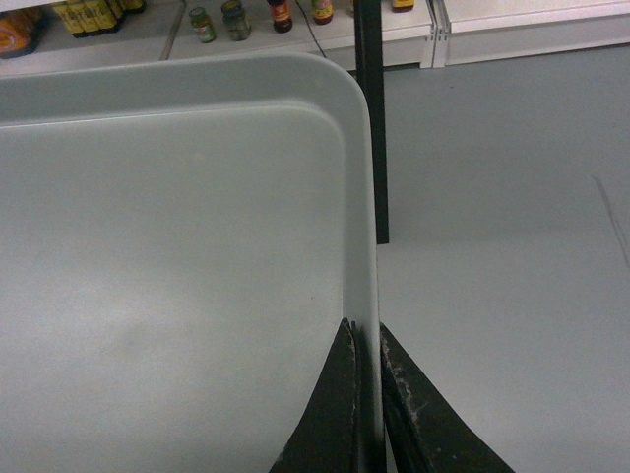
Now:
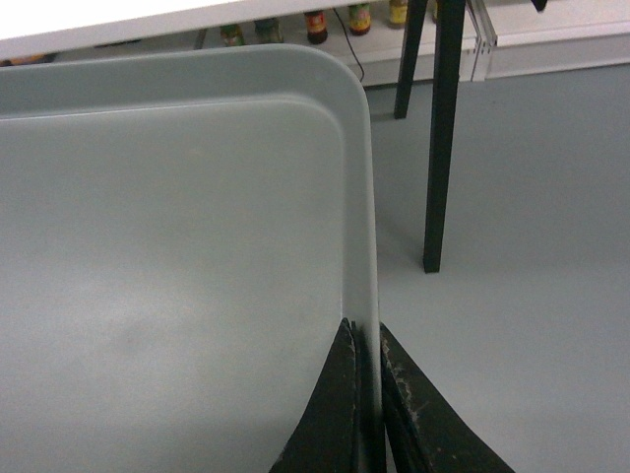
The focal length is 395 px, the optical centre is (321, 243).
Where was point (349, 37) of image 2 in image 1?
[312, 26]
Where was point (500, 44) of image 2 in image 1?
[454, 31]
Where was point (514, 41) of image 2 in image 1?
[467, 28]
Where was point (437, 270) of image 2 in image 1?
[387, 241]
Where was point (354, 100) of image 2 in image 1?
moved
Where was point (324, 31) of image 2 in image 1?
[289, 19]
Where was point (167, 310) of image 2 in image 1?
moved
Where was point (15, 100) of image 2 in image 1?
out of view
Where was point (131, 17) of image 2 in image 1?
out of view
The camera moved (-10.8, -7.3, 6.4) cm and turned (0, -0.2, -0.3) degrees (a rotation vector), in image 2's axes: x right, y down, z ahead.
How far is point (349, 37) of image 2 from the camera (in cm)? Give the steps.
In image 1: (312, 26)
Lens distortion: small
Without the rotation = (312, 26) rotated by (0, 0.2, 0.3) degrees = (315, 26)
Disparity in x = 315 - 349 = -34 px
Pixels from centre = 315 - 321 = -6 px
Depth = (focal length · move right - pixels from centre · move ahead) / disparity = (395 · (-10.8) - (-6) · 6.4) / (-34) = (-4266 - (-38.4)) / (-34) = -4227.6 / (-34) = 124.3 cm
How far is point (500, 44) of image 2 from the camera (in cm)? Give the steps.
In image 1: (454, 31)
Lens distortion: small
Without the rotation = (454, 31) rotated by (0, 0.2, 0.3) degrees = (457, 31)
Disparity in x = 457 - 500 = -43 px
Pixels from centre = 457 - 321 = 136 px
Depth = (focal length · move right - pixels from centre · move ahead) / disparity = (395 · (-10.8) - 136 · 6.4) / (-43) = (-4266 - 870.4) / (-43) = -5136.4 / (-43) = 119.5 cm
